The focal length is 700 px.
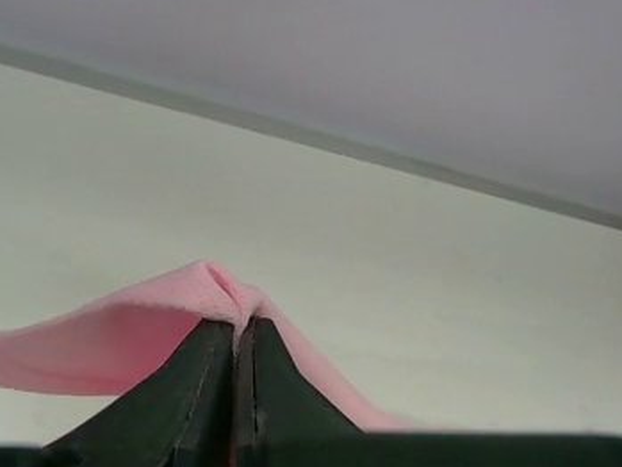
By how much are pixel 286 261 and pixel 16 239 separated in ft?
0.575

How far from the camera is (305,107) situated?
1.870ft

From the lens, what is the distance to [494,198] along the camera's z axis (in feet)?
2.070

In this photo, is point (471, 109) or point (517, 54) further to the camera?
point (471, 109)

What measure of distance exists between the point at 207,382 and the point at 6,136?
380 millimetres

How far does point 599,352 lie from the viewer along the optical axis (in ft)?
1.887

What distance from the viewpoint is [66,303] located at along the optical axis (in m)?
0.382

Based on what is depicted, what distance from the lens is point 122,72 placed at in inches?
20.34

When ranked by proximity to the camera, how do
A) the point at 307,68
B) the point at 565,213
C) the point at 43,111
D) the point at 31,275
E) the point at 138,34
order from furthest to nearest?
the point at 565,213 → the point at 307,68 → the point at 138,34 → the point at 43,111 → the point at 31,275

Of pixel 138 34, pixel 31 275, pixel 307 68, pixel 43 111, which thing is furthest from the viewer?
pixel 307 68

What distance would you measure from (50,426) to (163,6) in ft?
0.956

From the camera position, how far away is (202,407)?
9.2 centimetres

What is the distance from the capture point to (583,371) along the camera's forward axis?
1.817ft

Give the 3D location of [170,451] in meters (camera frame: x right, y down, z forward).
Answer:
(-0.015, 0.024, 0.074)

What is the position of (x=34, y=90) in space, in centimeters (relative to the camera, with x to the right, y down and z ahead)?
(-18.6, -9.6, 45.8)

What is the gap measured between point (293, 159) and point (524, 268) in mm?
217

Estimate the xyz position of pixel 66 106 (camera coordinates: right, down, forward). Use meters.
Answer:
(-0.165, -0.086, 0.463)

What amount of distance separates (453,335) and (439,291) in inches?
1.47

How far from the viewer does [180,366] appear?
0.355ft

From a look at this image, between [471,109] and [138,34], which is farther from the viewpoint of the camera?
[471,109]

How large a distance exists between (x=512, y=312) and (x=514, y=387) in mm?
68

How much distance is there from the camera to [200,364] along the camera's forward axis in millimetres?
109
